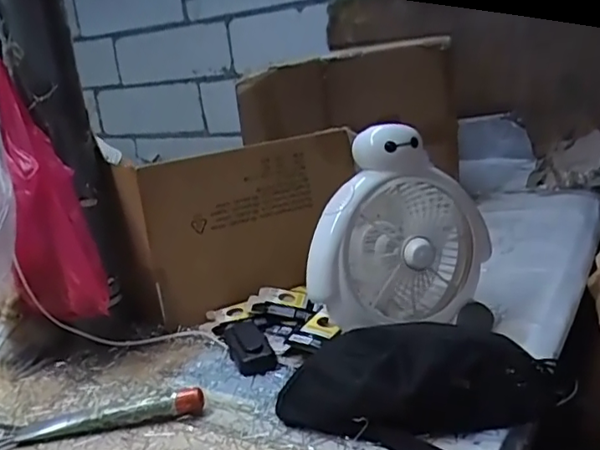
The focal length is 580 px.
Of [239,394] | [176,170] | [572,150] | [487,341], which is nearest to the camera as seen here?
[487,341]

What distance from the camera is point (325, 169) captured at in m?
0.968

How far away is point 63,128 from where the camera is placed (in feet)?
2.544

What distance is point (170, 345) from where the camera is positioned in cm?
81.4

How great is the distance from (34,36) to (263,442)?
583mm

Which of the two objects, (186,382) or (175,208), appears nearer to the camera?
(186,382)

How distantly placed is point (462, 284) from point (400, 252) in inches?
4.26

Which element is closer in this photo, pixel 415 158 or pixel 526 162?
pixel 415 158

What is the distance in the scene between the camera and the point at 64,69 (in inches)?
30.21

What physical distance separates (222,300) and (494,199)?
2.448 feet

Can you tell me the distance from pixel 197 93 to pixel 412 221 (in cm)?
176.9

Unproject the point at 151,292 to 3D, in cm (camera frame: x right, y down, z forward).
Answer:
(-22.4, 10.2, 86.7)

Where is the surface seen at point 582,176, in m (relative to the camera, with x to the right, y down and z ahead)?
(0.625, -0.107, 1.312)

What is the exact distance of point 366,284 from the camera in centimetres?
78.4

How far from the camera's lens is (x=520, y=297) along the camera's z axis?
2.791ft

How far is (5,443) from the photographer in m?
0.629

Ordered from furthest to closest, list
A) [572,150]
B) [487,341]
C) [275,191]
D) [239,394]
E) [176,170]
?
[572,150]
[275,191]
[176,170]
[239,394]
[487,341]

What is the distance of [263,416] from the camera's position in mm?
642

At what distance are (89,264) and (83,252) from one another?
0.71 inches

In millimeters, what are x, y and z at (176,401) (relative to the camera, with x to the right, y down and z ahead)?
(-138, 197, 639)

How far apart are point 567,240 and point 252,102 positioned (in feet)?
2.418

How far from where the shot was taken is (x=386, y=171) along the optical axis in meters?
0.706

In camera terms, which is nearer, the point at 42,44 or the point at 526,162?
the point at 42,44
